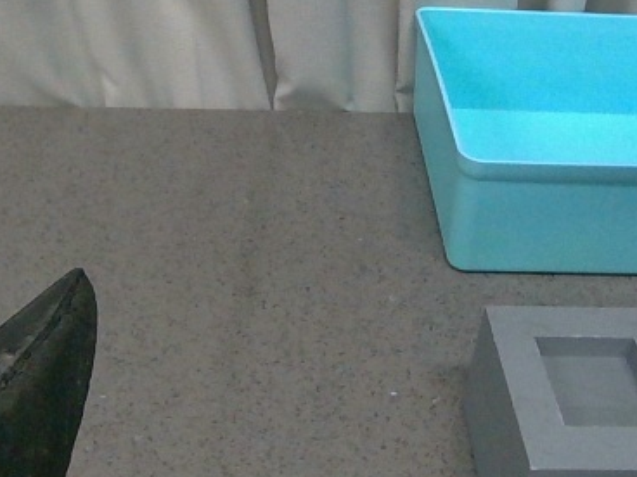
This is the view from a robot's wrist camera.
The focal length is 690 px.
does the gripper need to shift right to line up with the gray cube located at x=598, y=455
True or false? True.
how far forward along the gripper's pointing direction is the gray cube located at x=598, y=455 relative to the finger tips Roughly 10 centimeters.
